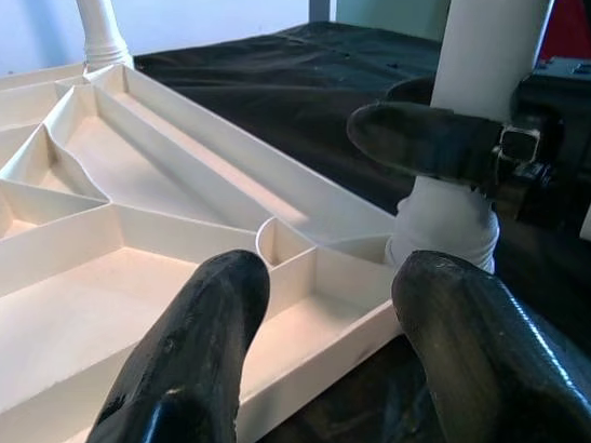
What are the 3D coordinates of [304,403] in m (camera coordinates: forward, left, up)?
(0.171, -0.004, -0.072)

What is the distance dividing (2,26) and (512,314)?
27.13 inches

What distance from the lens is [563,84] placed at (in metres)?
0.15

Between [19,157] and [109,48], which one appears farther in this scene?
[109,48]

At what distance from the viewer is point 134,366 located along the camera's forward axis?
62 mm

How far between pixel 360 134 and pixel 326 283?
0.07m

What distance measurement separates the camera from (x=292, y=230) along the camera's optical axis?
23.0 cm

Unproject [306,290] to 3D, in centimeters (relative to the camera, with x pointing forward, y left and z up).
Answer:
(21.3, -0.6, -3.3)

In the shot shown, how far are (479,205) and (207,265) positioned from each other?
0.438ft

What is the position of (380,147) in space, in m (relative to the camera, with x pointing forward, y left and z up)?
(0.176, -0.034, 0.030)

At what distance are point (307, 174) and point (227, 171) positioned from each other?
0.08 m

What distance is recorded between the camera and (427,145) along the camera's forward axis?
16.3 cm

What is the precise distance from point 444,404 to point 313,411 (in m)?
0.11

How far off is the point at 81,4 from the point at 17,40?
193 mm

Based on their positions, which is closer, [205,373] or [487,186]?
[205,373]

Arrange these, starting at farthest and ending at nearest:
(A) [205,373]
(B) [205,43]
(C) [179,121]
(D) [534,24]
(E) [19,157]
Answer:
(B) [205,43] > (C) [179,121] > (E) [19,157] > (D) [534,24] > (A) [205,373]

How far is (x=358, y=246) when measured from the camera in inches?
8.33

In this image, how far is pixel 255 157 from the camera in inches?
11.85

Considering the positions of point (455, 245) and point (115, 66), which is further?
point (115, 66)

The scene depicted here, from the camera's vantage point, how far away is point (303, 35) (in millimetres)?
836

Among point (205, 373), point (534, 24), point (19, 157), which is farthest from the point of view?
point (19, 157)

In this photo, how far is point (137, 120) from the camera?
14.08 inches

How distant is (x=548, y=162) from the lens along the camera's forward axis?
0.16 meters
